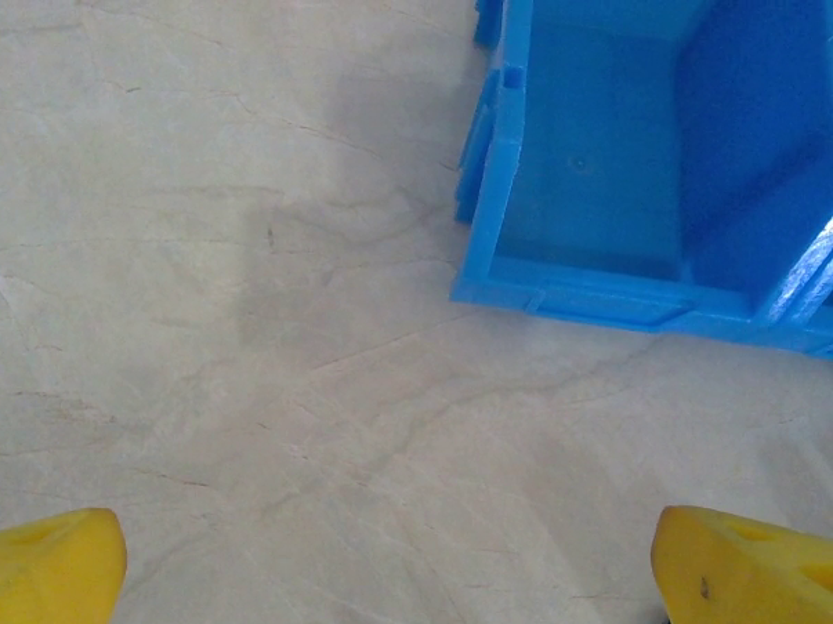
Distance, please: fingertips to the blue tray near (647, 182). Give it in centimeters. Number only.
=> 31.9
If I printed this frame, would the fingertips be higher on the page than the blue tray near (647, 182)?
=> no
